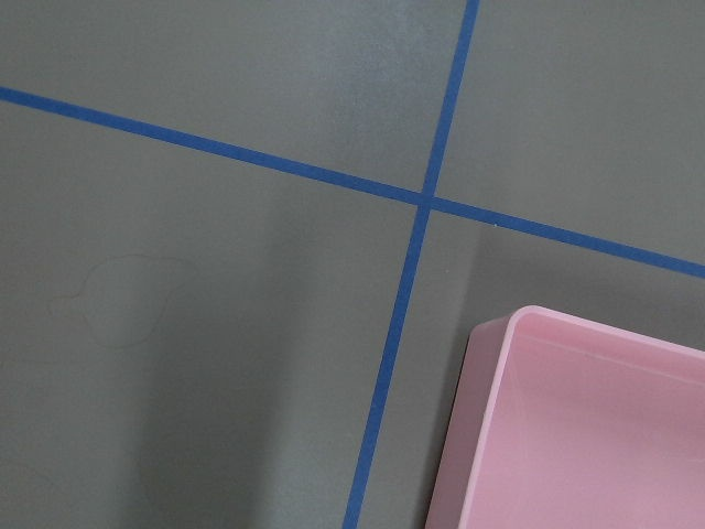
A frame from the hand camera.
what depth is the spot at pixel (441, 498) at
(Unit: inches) 13.2
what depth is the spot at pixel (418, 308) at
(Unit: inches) 15.0
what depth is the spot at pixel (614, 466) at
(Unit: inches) 14.7
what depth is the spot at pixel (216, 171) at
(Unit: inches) 15.2
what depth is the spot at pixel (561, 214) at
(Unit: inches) 15.6
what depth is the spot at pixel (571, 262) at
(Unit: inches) 15.4
